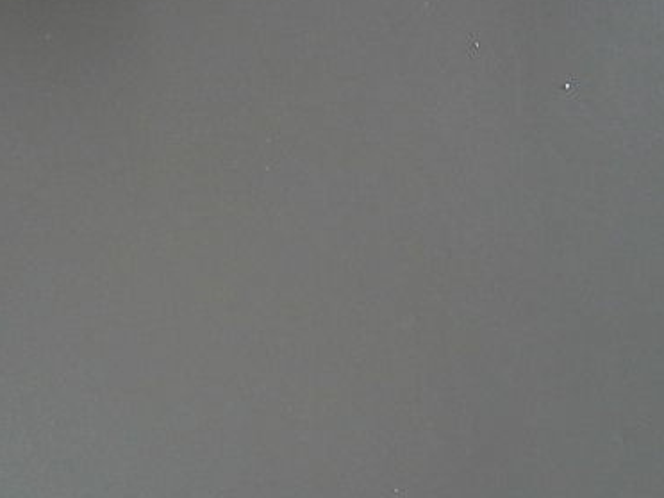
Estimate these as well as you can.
The surface at x=172, y=488 appears at a camera distance of 0.36 metres.
Seen from the camera, the surface at x=466, y=340 lies at a depth of 0.36 metres.
From the viewpoint of this photo, the surface at x=638, y=475 is 0.38 metres away.
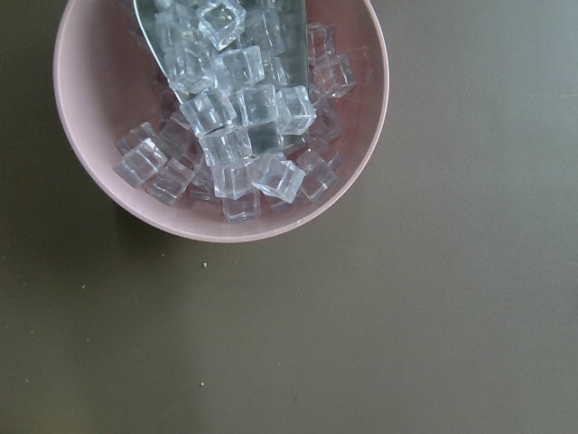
The surface at x=338, y=312 appears at a camera distance of 0.36 metres.
Seen from the camera, the surface at x=560, y=400 lies at a depth of 0.38 metres.
From the viewpoint of this photo, the surface at x=241, y=330 is 0.35 metres away.
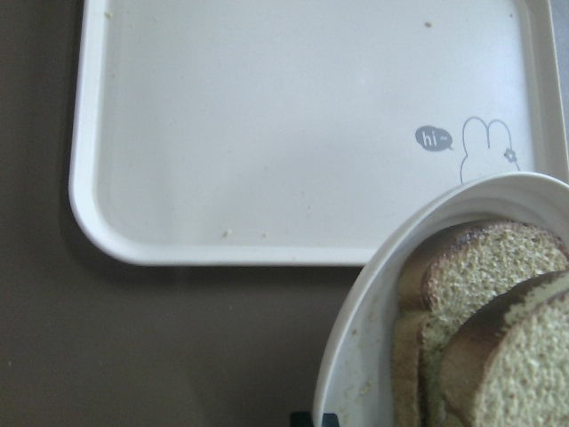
The surface at x=429, y=324 appears at a camera distance of 0.16 metres.
Seen from the camera, the surface at x=440, y=129 lies at a depth of 0.27 metres.
From the viewpoint of this photo, the surface at x=262, y=235 is 0.22 metres away.
